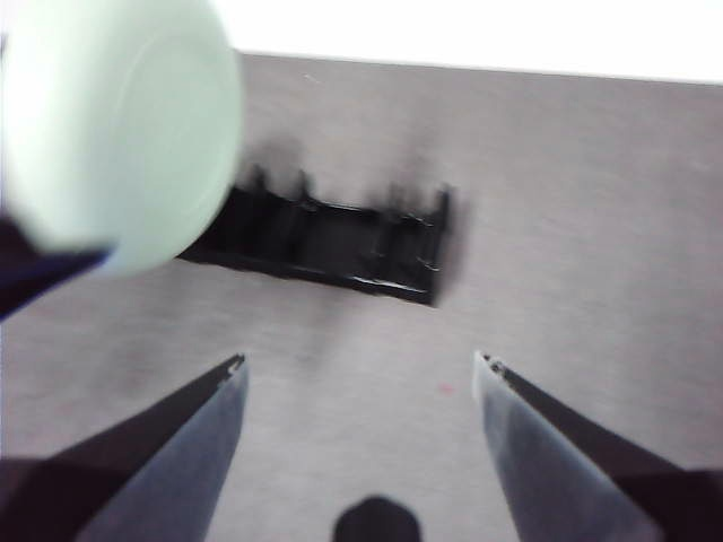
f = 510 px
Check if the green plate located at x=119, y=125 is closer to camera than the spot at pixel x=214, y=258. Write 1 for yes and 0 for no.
1
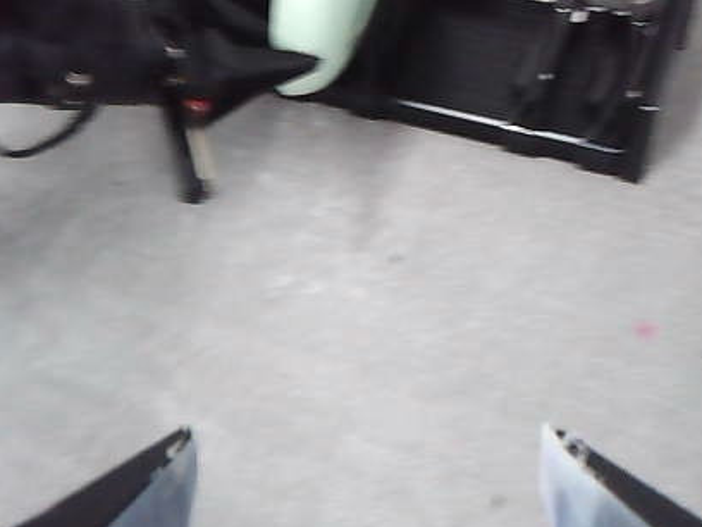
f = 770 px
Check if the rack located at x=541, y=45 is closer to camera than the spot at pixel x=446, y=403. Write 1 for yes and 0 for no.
0
